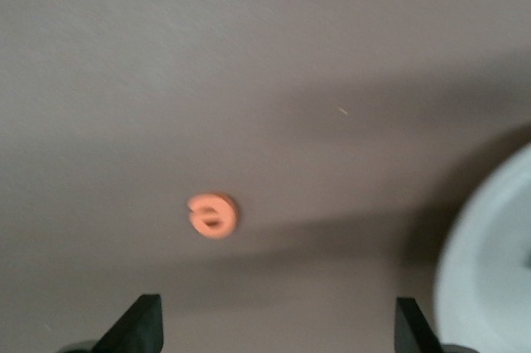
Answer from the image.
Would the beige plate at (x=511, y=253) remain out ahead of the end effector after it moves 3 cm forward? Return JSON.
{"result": true}

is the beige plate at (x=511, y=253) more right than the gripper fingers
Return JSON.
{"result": true}

